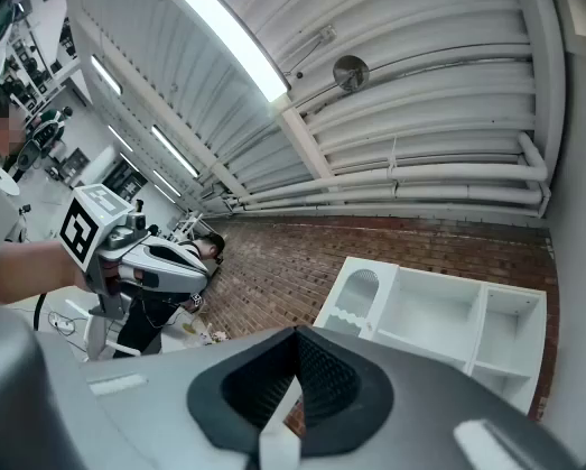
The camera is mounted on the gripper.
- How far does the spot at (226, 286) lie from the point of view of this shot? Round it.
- Around 2.1 m
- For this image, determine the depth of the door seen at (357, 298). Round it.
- Around 0.8 m
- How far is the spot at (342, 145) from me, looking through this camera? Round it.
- Around 1.4 m
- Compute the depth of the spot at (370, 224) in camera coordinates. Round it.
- Around 1.4 m
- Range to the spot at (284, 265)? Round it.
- Around 1.7 m
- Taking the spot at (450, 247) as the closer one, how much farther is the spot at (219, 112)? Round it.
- Around 1.0 m
